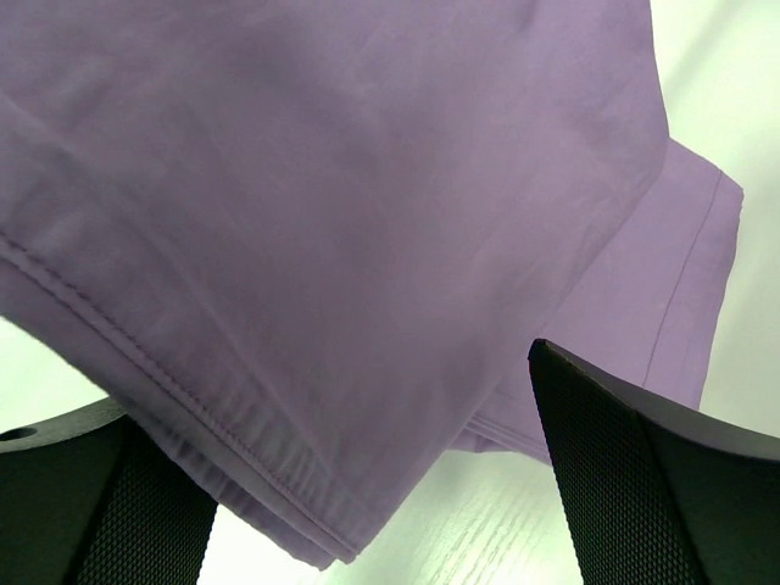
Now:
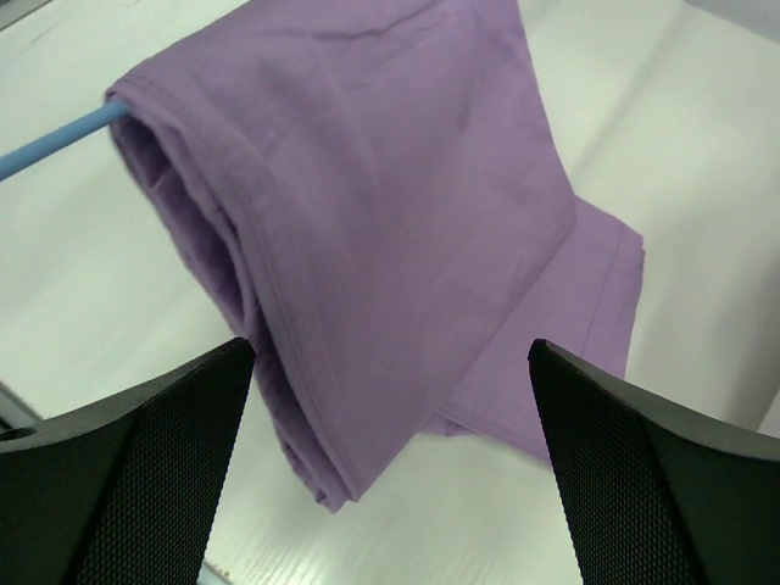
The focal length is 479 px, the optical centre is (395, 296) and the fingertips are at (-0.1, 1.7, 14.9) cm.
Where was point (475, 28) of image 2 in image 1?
out of view
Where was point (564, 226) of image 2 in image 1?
[649, 175]
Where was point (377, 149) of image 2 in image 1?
[379, 74]
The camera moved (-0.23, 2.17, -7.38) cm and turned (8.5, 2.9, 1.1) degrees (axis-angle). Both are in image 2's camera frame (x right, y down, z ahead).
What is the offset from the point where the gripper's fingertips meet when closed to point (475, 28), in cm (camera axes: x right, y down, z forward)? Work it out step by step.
Match in image 1: out of view, so can't triangulate
Depth ≈ 25.5 cm
Right of the camera = (x - centre x) × depth / focal length = (475 - 395) × 25.5 / 479 = 4.3 cm
Down from the camera = (y - centre y) × depth / focal length = (28 - 296) × 25.5 / 479 = -14.3 cm
Offset = (right, down, depth) - fingertips = (4.3, -14.3, 25.5) - (-0.1, 1.7, 14.9) = (4.4, -16.0, 10.6) cm
Between the fingers? no
